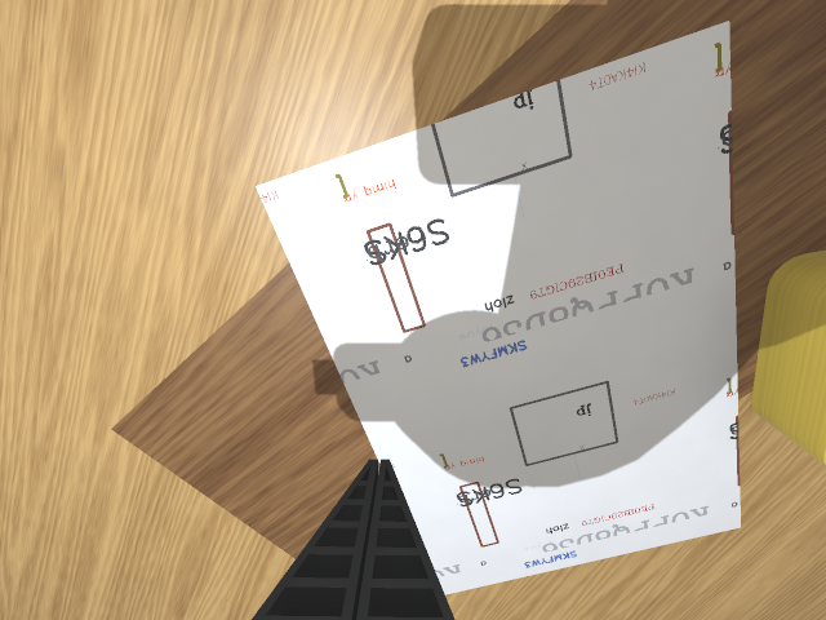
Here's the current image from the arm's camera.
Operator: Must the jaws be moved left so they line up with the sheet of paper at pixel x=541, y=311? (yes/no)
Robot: No
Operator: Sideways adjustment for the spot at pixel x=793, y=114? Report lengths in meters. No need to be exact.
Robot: 0.18 m to the right
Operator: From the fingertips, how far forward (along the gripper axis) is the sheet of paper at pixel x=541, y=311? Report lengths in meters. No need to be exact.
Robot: 0.09 m
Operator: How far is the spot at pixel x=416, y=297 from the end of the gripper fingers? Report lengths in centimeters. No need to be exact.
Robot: 10 cm
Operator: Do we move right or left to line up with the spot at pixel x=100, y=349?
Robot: Left
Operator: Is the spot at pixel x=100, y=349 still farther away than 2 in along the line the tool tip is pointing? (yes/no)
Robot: Yes
